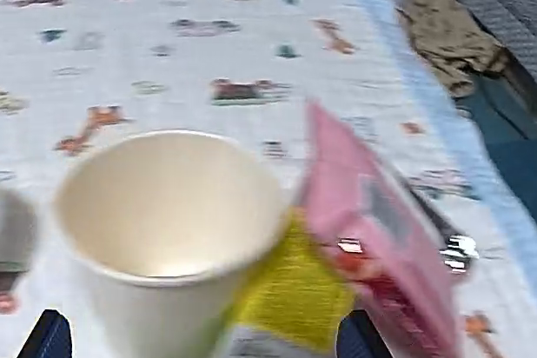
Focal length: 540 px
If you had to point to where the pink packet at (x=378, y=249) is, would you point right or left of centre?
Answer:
right
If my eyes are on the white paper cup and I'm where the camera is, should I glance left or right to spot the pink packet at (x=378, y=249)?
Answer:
right
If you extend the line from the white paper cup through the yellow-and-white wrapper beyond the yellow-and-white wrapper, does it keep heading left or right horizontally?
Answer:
right
